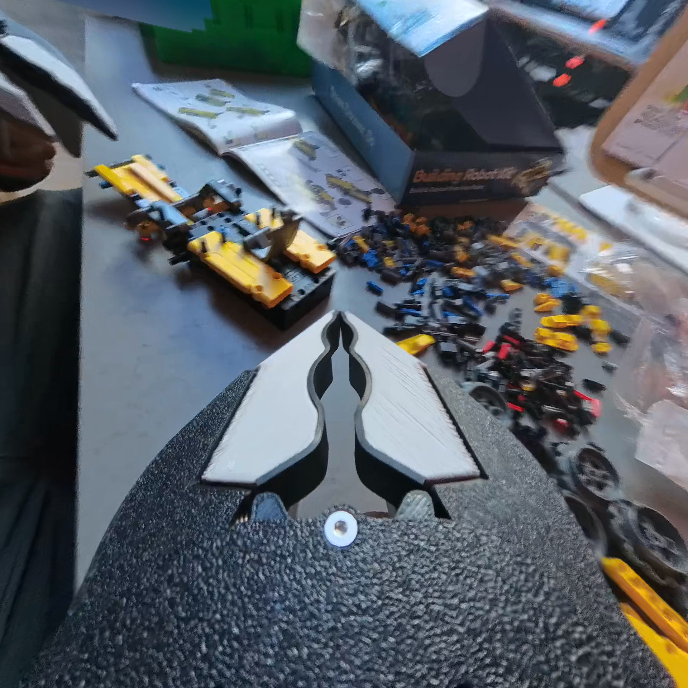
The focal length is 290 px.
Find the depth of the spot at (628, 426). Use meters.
0.216 m
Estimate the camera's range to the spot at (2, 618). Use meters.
0.155 m
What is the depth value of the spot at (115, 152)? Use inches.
11.4 in
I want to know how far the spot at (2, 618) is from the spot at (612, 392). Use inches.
16.5 in
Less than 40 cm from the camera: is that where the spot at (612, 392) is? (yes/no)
yes
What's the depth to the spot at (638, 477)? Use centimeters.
19.4 cm
